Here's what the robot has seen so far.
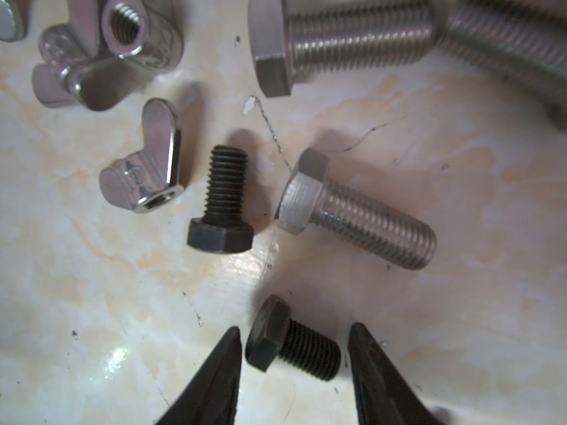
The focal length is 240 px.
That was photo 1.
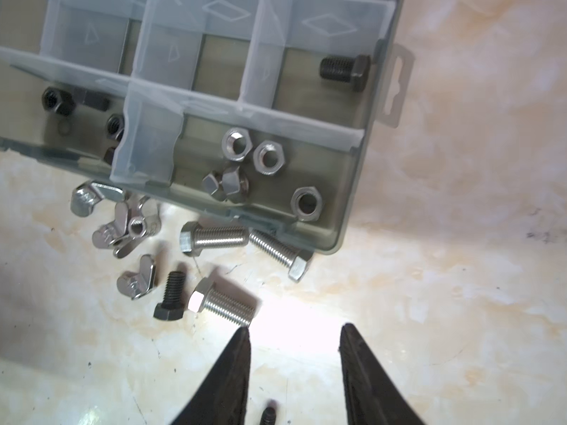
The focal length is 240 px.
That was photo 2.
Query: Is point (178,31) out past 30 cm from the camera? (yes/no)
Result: no
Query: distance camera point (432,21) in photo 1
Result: 6.1 cm
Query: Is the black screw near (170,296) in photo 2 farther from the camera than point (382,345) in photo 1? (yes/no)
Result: yes
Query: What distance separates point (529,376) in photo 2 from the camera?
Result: 16.0 cm
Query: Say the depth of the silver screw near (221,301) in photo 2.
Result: 19.3 cm
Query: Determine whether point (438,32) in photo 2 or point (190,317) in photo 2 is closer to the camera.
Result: point (438,32) in photo 2
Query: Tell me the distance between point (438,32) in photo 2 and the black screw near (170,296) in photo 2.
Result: 28.1 cm
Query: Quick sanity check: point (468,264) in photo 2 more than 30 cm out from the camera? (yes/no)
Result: no
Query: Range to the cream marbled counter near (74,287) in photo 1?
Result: 12.8 cm
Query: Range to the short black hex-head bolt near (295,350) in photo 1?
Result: 9.2 cm
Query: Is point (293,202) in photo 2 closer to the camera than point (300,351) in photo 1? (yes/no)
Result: no
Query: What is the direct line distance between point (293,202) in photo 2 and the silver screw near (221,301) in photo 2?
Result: 9.3 cm
